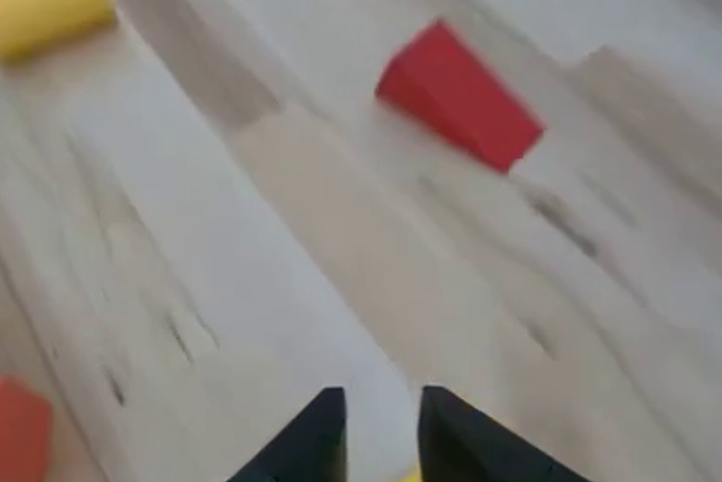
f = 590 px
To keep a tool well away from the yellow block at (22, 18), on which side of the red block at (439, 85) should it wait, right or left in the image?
right

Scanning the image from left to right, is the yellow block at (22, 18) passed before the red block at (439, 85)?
yes

